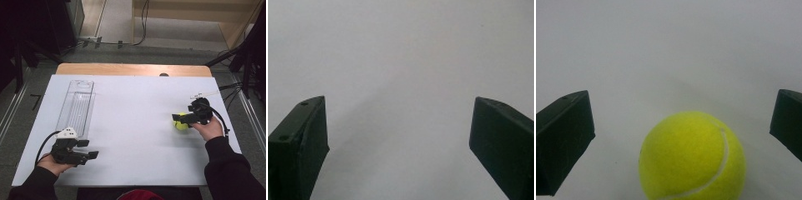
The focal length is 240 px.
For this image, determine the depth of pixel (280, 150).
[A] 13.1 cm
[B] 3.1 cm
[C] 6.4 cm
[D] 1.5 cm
[C]
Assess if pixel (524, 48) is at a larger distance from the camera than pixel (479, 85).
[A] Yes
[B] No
[A]
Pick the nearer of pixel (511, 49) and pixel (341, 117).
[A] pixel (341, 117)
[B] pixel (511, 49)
[A]
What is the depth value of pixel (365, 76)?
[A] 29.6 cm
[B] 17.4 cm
[B]
